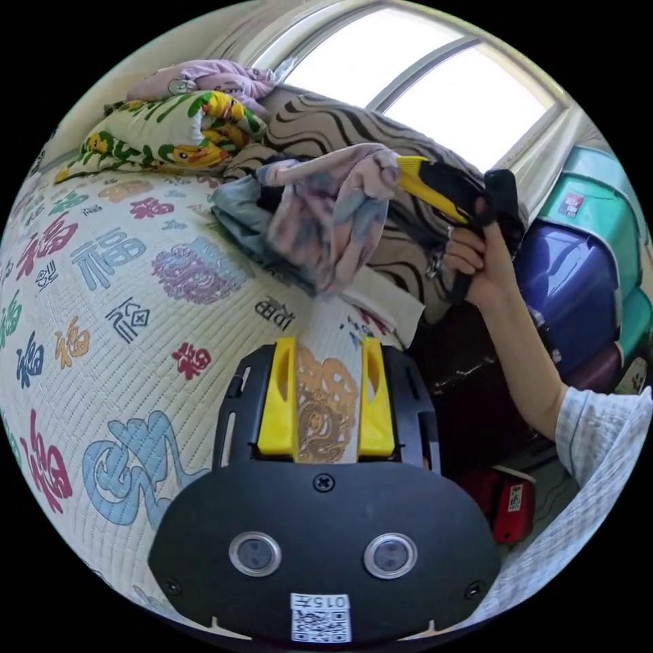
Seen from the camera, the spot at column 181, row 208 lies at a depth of 13.2 inches.
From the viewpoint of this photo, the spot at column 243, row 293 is 12.2 inches away.
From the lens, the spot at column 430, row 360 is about 21.2 inches away.
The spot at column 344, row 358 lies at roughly 14.1 inches from the camera.
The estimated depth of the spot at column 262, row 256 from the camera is 14.0 inches.
